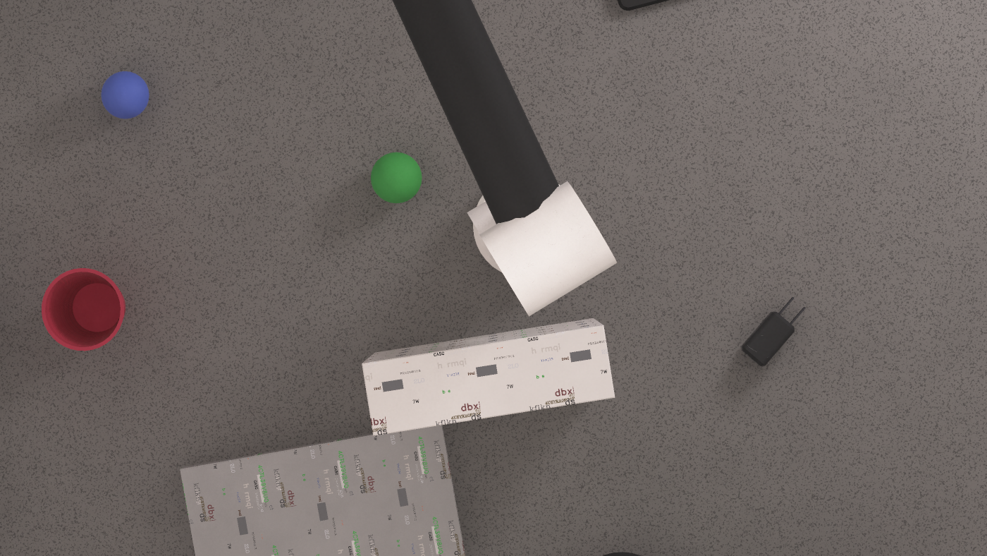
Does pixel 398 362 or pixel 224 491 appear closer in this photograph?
pixel 398 362

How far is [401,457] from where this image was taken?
9.052 feet

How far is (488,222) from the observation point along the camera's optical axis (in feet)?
8.735

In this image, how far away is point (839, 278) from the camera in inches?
109.63

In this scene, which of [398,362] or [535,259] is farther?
[398,362]

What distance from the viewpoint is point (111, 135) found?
278.4 centimetres

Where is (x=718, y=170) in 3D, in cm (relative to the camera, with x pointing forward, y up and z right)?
(278.4, 9.0, 18.9)

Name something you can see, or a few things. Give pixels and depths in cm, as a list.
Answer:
- box (488, 376): 251.1 cm
- cup (82, 309): 278.1 cm

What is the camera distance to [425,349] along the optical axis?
8.597ft

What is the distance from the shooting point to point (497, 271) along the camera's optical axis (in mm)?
2785

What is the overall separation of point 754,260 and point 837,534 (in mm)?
241

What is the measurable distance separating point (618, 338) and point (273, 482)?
1.028 feet

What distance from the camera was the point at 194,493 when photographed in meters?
2.760

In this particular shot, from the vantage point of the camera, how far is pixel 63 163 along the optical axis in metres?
2.785

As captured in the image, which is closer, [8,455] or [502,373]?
[502,373]

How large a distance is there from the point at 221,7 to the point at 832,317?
1.895 ft

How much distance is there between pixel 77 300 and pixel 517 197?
602 millimetres

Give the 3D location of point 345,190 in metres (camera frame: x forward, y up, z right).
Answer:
(2.784, 0.074, -0.125)
